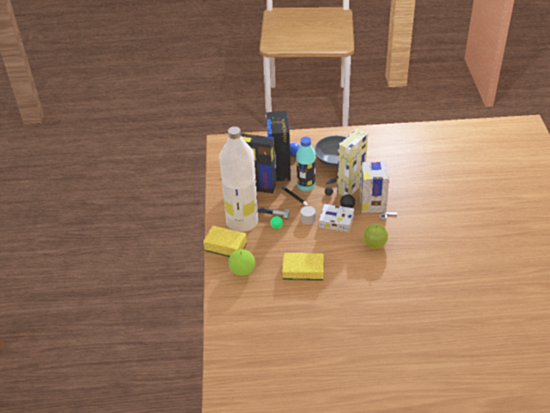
Query: please estimate depth for the bottle at (238,182)
Roughly is fine. Write numbers in words.
Result: one hundred ninety-five centimetres
Query: What distance separates the sponge at (303,266) from the camera? Roughly is fine. Write numbers in words.
Result: one hundred ninety-three centimetres
Query: Point (312,157) or point (191,259): which one is nearer the camera?
Result: point (312,157)
Query: How far does point (216,102) lie from the point of view of this shot? Roughly is fine. Write numbers in words.
Result: four hundred five centimetres
Query: Based on this photo, what's the distance between point (272,184) and the box at (374,187)? Roughly is fine. Write numbers in words.
Result: twenty-nine centimetres
Query: Out of point (422,361) and point (408,204), which is closer in?
Result: point (422,361)
Query: The box at (374,187) — depth? Roughly is fine. Write numbers in words.
Result: two hundred five centimetres
Query: From the camera, how far is point (360,198)? Roughly is fine. Write numbers in words.
Result: two hundred fourteen centimetres
